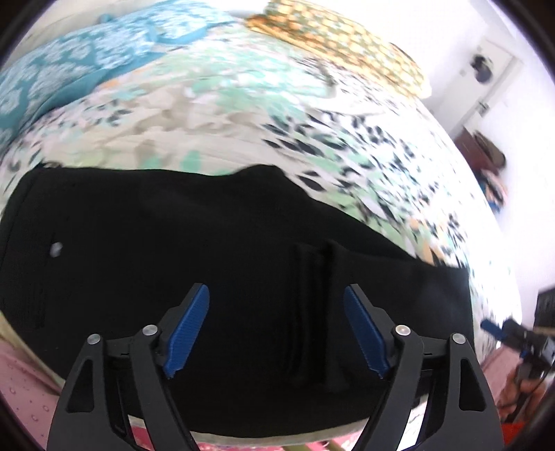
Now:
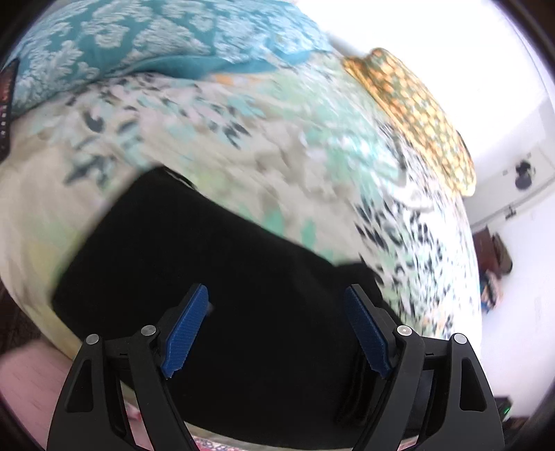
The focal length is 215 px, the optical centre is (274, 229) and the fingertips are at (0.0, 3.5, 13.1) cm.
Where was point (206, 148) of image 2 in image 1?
[89, 139]
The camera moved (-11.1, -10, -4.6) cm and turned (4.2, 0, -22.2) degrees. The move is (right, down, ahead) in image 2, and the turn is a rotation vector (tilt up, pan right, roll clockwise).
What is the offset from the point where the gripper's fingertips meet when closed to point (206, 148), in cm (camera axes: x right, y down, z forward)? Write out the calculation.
In image 1: (89, 139)
Lens distortion: too large to triangulate
Estimated depth ≈ 26.0 cm
Right of the camera ≈ -9.1 cm
Down from the camera ≈ -10.7 cm
Offset = (right, down, depth) − fingertips = (-9.1, -10.7, 26.0) − (0.0, 3.5, 13.1) = (-9.1, -14.2, 12.9) cm
Would closing now pinch that exact spot? no
